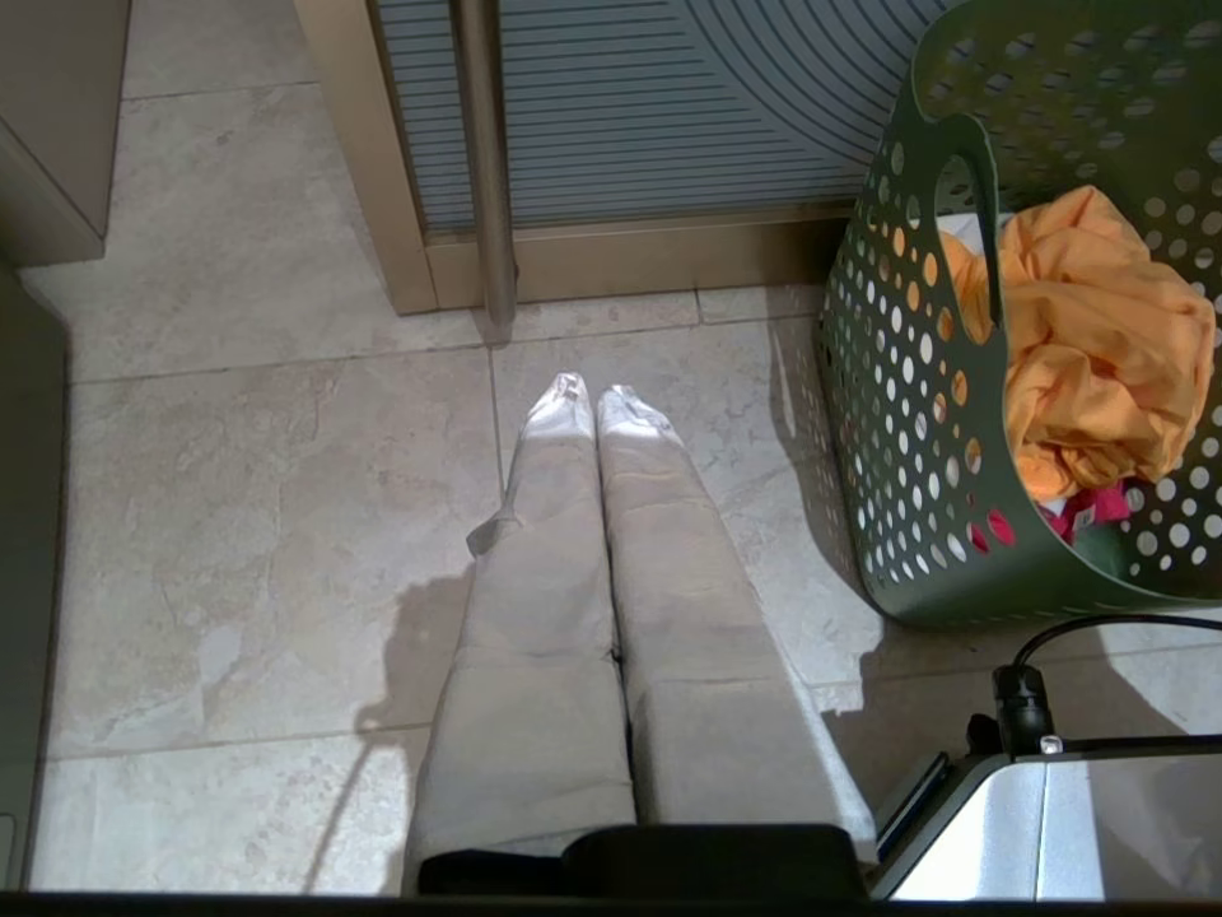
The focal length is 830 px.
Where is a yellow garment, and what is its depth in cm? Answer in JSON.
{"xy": [1108, 320], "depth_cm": 58.1}
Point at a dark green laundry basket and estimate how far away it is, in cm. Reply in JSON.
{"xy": [1153, 99], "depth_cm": 60.0}
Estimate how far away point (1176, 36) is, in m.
0.552
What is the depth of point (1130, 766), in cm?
41.6
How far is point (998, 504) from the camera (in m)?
0.442
